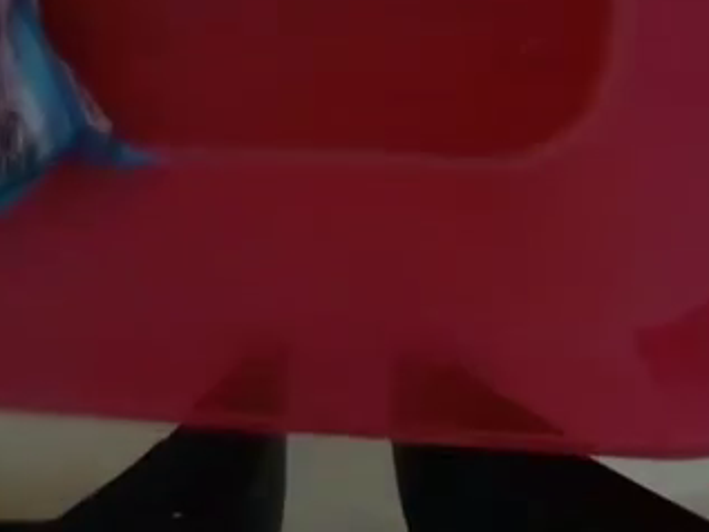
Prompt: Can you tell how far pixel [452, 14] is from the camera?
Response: 0.118 m

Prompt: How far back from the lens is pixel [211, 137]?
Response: 0.127 m

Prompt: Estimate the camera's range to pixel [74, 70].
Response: 0.121 m

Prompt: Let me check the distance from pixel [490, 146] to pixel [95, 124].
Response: 0.069 m

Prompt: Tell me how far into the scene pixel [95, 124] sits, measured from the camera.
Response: 0.122 m

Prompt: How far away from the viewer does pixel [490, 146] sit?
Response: 0.128 m

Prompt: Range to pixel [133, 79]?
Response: 0.123 m

